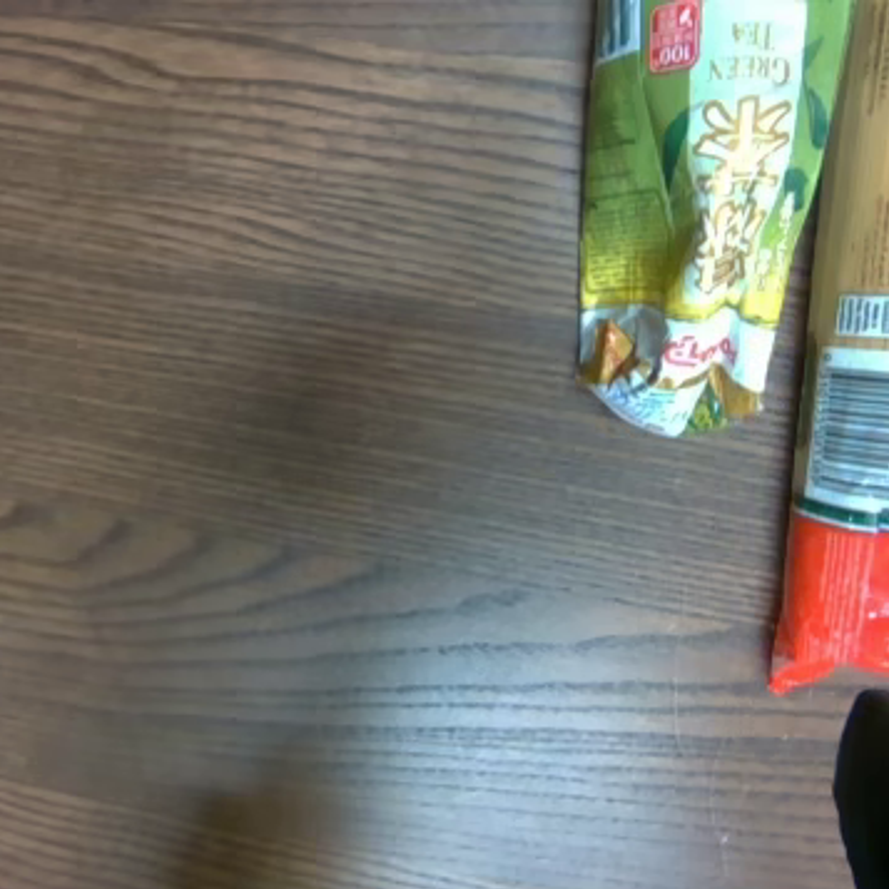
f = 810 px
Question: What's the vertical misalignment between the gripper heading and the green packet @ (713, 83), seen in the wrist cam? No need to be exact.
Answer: That's 0.07 m up, gripper frame.

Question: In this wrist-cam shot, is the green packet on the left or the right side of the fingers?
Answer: The answer is right.

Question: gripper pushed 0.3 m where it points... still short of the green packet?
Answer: No.

